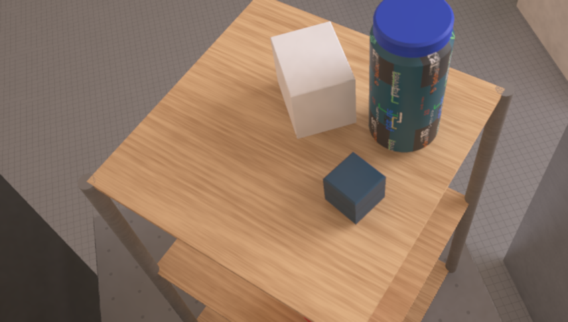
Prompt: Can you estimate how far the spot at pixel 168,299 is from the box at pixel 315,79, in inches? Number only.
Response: 17.0

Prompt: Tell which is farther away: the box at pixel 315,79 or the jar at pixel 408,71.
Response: box

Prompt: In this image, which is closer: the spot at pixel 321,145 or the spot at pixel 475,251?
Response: spot at pixel 321,145

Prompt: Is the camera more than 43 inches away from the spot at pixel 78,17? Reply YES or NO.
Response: YES

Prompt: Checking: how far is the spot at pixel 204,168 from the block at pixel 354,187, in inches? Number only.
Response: 6.0

